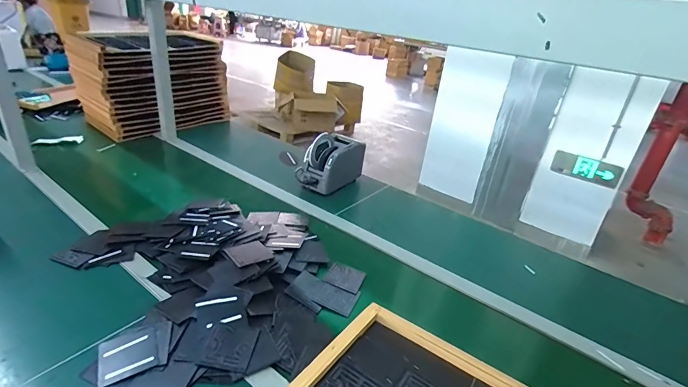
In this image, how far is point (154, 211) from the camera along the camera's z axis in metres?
1.397

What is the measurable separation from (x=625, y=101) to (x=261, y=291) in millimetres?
2059

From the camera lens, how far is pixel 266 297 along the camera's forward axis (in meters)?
0.693

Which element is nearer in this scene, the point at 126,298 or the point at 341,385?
the point at 341,385

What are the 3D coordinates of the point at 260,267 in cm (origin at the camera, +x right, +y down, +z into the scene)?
(-16.4, 14.6, 73.3)

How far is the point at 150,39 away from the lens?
120.9 centimetres

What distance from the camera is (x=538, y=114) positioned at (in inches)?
82.97

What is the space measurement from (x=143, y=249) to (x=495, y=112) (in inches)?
82.87

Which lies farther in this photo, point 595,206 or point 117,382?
point 595,206

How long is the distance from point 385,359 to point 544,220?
2.130m

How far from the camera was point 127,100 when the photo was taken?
4.199 feet

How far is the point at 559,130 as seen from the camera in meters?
2.078

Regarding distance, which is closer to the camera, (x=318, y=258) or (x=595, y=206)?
(x=318, y=258)

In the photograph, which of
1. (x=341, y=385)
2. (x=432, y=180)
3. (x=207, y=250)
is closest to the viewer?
(x=341, y=385)

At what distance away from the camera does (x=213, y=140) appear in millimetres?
1596

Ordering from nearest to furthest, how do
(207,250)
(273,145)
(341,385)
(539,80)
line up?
(341,385) < (207,250) < (273,145) < (539,80)

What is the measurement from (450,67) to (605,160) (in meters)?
1.010

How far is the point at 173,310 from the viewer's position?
0.648 m

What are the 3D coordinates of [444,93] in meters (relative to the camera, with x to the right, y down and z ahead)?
(0.653, -0.653, 2.413)

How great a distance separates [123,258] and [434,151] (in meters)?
2.157

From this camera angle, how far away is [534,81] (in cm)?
204.8

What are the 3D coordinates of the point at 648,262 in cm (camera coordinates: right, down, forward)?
(164.5, 37.4, 200.6)

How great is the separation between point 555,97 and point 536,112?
0.396 feet
